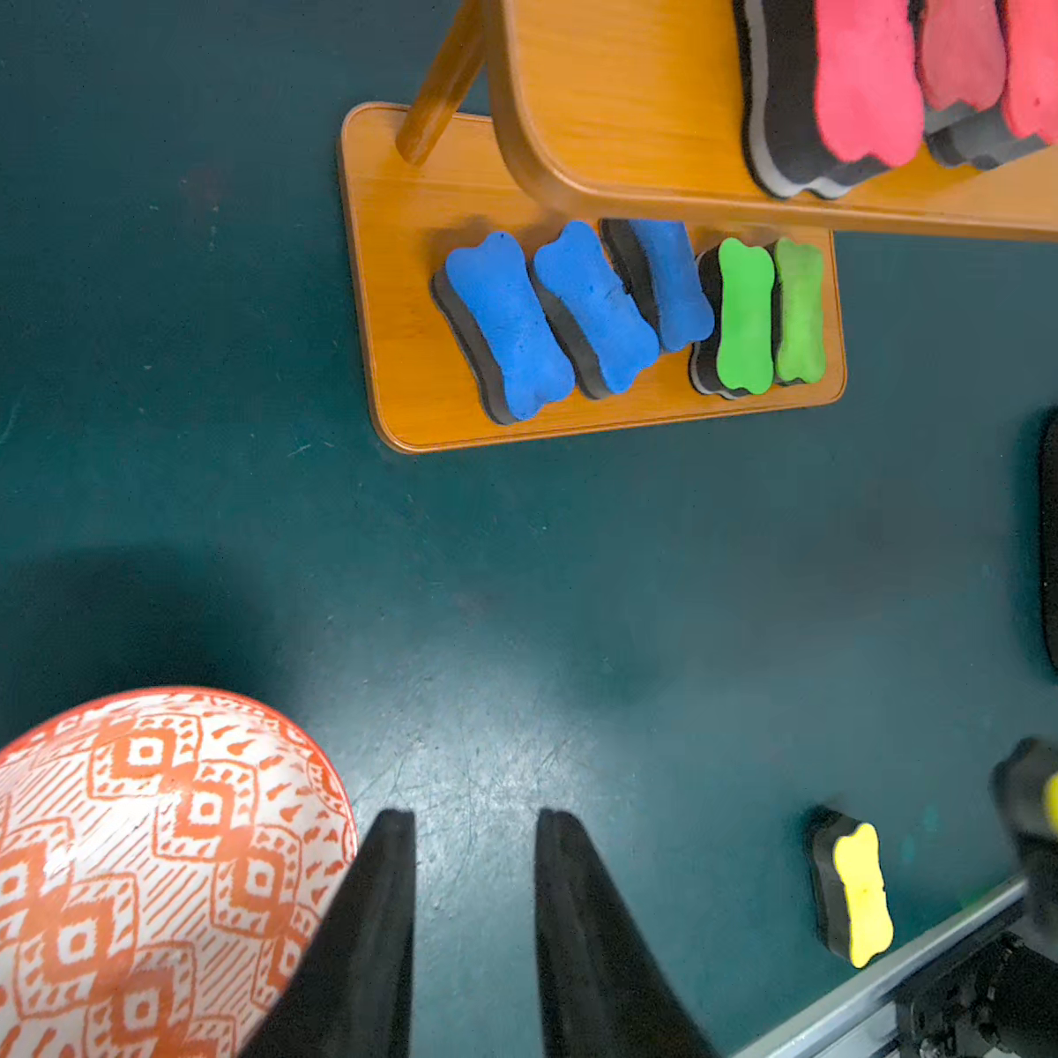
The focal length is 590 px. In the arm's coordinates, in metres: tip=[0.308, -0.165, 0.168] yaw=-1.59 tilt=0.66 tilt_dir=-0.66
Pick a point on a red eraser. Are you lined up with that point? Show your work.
Red eraser: pixel (867, 46)
Going straight down, the gripper lands at: (316, 664)
Error right in the picture: about 0.092 m
Error up in the picture: about 0.150 m
Picture right, in the arm's axes = (cos(yaw), sin(yaw)) = (cos(-1.59), sin(-1.59)) = (-0.019, -1.000)
Picture up, in the arm's axes = (-sin(yaw), cos(yaw)) = (1.000, -0.019)
Move = error right * picture right + error up * picture up = 0.092 * (-0.019, -1.000) + 0.150 * (1.000, -0.019) = (0.148, -0.095) m
New position = tip + move = (0.308, -0.165) + (0.148, -0.095) = (0.456, -0.260) m
Distance to move = sqrt(0.148^2 + (-0.095)^2) = 0.176 m
Lined up (within 0.02 m)? 0.176 >= 0.02, so no
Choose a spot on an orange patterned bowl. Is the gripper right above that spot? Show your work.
Orange patterned bowl: pixel (120, 879)
Going straight down, the gripper lands at: (316, 664)
Error right in the picture: about -0.065 m
Error up in the picture: about -0.060 m
Picture right, in the arm's axes = (cos(yaw), sin(yaw)) = (cos(-1.59), sin(-1.59)) = (-0.019, -1.000)
Picture up, in the arm's axes = (-sin(yaw), cos(yaw)) = (1.000, -0.019)
Move = error right * picture right + error up * picture up = -0.065 * (-0.019, -1.000) + (-0.060) * (1.000, -0.019) = (-0.059, 0.066) m
New position = tip + move = (0.308, -0.165) + (-0.059, 0.066) = (0.249, -0.099) m
Distance to move = sqrt((-0.059)^2 + 0.066^2) = 0.089 m
Lined up (within 0.02 m)? 0.089 >= 0.02, so no
